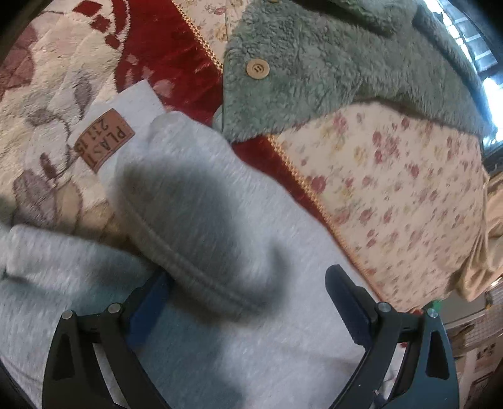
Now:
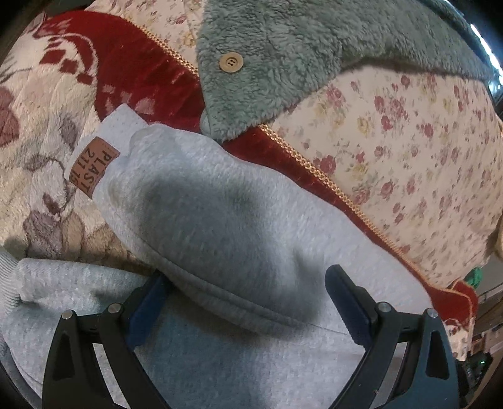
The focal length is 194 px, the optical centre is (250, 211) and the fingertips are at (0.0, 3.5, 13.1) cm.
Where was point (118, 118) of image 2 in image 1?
[137, 93]
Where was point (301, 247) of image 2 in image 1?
[288, 255]
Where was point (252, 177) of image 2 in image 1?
[256, 183]
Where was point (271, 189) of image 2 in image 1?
[270, 197]
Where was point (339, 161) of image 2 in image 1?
[329, 182]
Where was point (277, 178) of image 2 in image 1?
[276, 188]
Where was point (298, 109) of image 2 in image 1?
[305, 128]
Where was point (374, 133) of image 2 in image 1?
[366, 163]
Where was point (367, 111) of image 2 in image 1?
[364, 142]
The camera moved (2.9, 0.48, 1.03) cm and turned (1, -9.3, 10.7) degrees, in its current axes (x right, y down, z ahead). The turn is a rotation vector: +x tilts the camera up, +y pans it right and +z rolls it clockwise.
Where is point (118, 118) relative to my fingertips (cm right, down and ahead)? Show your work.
In image 1: (137, 93)
Lens distortion: too large to triangulate
Estimated depth ≈ 14.0 cm
Right of the camera ≈ -12.7 cm
Down from the camera ≈ -9.1 cm
Offset = (right, down, depth) − fingertips = (-12.7, -9.1, 14.0) − (0.0, 3.5, 13.1) = (-12.7, -12.6, 0.9) cm
Between the fingers? no
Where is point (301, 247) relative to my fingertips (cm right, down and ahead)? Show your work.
In image 1: (288, 255)
Lens distortion: small
With the camera's turn undone = (288, 255) rotated by (-1, 9.3, -10.7) degrees = (331, 250)
Disparity in x = 331 − 301 = 30 px
Pixels from centre = 331 − 250 = 81 px
Depth = (focal length × move right − pixels from centre × move ahead) / disparity = (194 × 2.9 − 81 × 1.03) / 30 = (562.6 − 83.43) / 30 = 479.17 / 30 = 16.0 cm
Right of the camera ≈ 4.4 cm
Down from the camera ≈ 3.1 cm
Offset = (right, down, depth) − fingertips = (4.4, 3.1, 16.0) − (0.0, 3.5, 13.1) = (4.4, -0.4, 2.9) cm
Between the fingers? no
